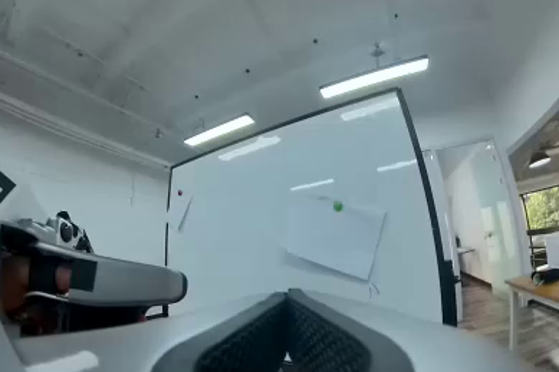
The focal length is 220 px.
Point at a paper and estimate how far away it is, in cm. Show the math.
Pixel: (335, 237)
Edge pixels: (285, 223), (378, 248)
Size in pixels = sqrt((378 - 285)**2 + (248 - 223)**2) = 96 px
Physical size ~ 30.5 cm
Distance from the camera = focal length * physical size / size in pixels = 220 * 30.5 / 96 = 69.9 cm
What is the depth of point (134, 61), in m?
2.411
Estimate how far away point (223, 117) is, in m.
3.732
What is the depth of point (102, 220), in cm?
268.3
